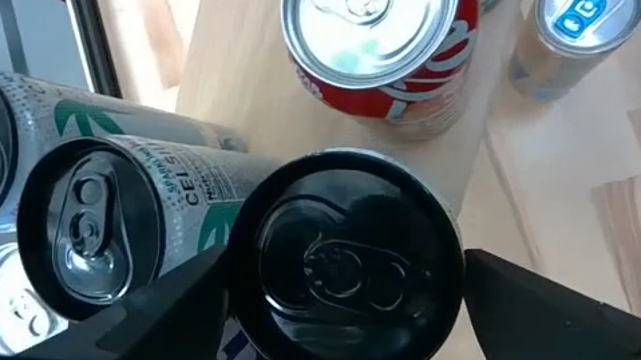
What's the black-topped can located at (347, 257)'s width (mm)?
Roughly 55 millimetres
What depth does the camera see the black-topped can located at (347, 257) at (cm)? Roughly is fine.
Roughly 10 centimetres
